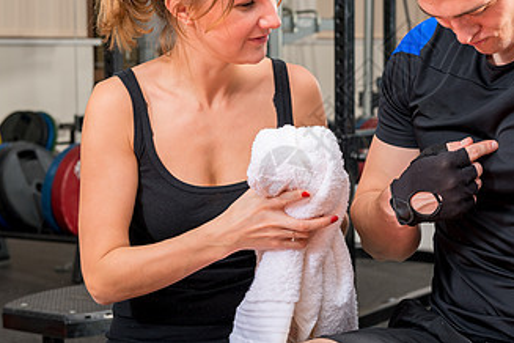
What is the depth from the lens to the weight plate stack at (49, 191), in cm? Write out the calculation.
Edge pixels: (68, 146), (62, 232)
Real size across the line of sight: about 38.2 cm
Apparent size = sqrt((68 - 62)^2 + (232 - 146)^2) = 86 px
Focal length: about 820 px
Depth = focal length * real size / apparent size = 820 * 38.2 / 86 = 364.2 cm
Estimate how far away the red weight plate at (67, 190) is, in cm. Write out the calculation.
Edge pixels: (72, 146), (68, 232)
Real size across the line of sight: about 37.1 cm
Apparent size = sqrt((72 - 68)^2 + (232 - 146)^2) = 86 px
Depth = focal length * real size / apparent size = 820 * 37.1 / 86 = 353.7 cm
